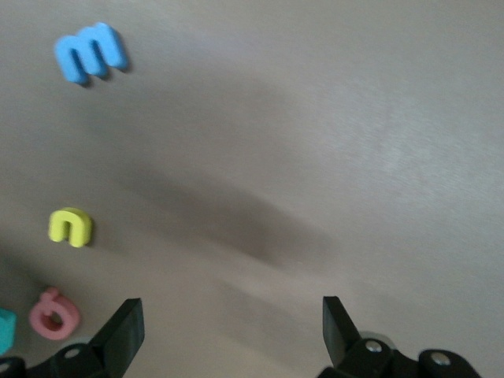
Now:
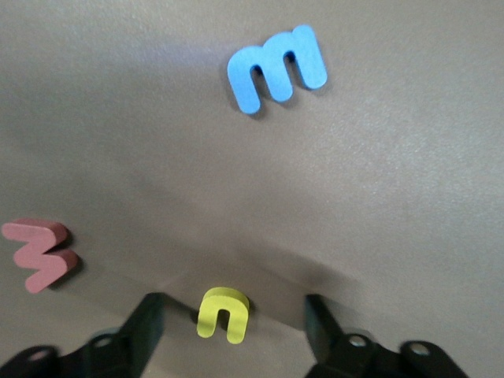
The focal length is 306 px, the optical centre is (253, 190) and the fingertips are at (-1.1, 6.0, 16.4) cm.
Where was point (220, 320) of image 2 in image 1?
[66, 229]
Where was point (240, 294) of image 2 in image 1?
[83, 213]
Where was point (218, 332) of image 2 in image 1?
[64, 238]
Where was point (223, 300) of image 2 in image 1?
[68, 215]
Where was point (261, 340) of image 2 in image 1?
[101, 249]
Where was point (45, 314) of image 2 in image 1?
out of view
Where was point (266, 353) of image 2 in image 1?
[106, 259]
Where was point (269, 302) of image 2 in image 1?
[116, 223]
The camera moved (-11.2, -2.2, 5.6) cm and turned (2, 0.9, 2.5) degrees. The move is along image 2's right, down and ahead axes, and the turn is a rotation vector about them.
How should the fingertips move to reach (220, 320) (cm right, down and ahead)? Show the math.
Same point in image 1: (66, 229)
Lens distortion: small
Without the rotation = (66, 229) rotated by (-2, -0.9, -2.5) degrees = (60, 249)
Shift in x = 60 − 220 = -160 px
Pixels from centre = 60 − 253 = -193 px
Depth = (focal length × move right − pixels from centre × move ahead) / shift = (306 × (-11.2) − (-193) × 5.6) / (-160) = (-3427.2 − (-1080.8)) / (-160) = -2346.4 / (-160) = 14.7 cm
Right of the camera = (x − centre x) × depth / focal length = (220 − 253) × 14.7 / 306 = -1.6 cm
Down from the camera = (y − centre y) × depth / focal length = (320 − 190) × 14.7 / 306 = 6.2 cm
From the fingertips = (right, down, depth) − fingertips = (-1.6, 6.2, 14.7) − (-1.1, 6.0, 16.4) = (-0.5, 0.2, -1.7) cm
If I closed now, would that point be between the fingertips? yes
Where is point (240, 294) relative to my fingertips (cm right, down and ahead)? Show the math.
Same point in image 1: (83, 213)
Lens distortion: small
Without the rotation = (83, 213) rotated by (-2, -0.9, -2.5) degrees = (77, 232)
Shift in x = 77 − 240 = -163 px
Pixels from centre = 77 − 253 = -176 px
Depth = (focal length × move right − pixels from centre × move ahead) / shift = (306 × (-11.2) − (-176) × 5.6) / (-163) = (-3427.2 − (-985.6)) / (-163) = -2441.6 / (-163) = 15.0 cm
Right of the camera = (x − centre x) × depth / focal length = (240 − 253) × 15.0 / 306 = -0.6 cm
Down from the camera = (y − centre y) × depth / focal length = (294 − 190) × 15.0 / 306 = 5.1 cm
From the fingertips = (right, down, depth) − fingertips = (-0.6, 5.1, 15.0) − (-1.1, 6.0, 16.4) = (0.5, -0.9, -1.4) cm
If I closed now, would that point be between the fingertips? yes
